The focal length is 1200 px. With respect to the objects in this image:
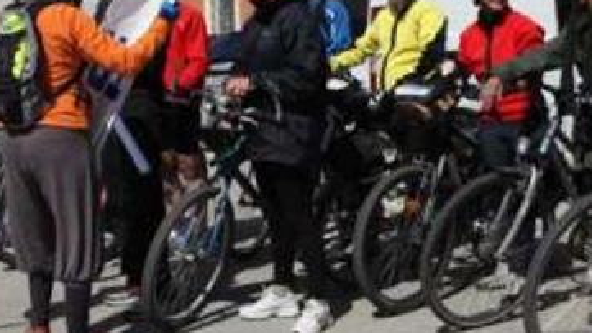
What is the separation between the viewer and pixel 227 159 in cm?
585

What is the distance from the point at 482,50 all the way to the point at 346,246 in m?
1.28

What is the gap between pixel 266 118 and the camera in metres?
5.66

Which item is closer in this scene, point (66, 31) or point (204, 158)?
point (66, 31)

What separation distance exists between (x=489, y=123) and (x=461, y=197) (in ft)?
3.00

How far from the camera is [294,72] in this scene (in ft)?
18.3

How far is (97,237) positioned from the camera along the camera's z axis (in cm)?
530

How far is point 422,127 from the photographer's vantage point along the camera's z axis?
19.8 feet

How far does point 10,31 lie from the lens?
5.10 m

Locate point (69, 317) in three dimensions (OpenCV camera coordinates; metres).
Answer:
(-1.00, 0.67, 5.35)

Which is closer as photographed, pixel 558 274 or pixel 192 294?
pixel 558 274

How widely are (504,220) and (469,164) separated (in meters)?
0.73

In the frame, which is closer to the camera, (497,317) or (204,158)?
(497,317)

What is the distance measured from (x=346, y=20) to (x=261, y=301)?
2140mm

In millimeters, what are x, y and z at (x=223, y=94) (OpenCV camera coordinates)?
(-345, -347, 5847)

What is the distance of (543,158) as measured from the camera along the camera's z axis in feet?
17.7

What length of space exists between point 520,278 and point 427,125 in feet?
3.08

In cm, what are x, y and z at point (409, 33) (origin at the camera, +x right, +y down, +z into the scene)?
(61, -72, 648)

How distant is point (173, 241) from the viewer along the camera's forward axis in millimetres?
5807

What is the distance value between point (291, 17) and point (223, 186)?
89 centimetres

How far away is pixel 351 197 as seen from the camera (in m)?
6.41
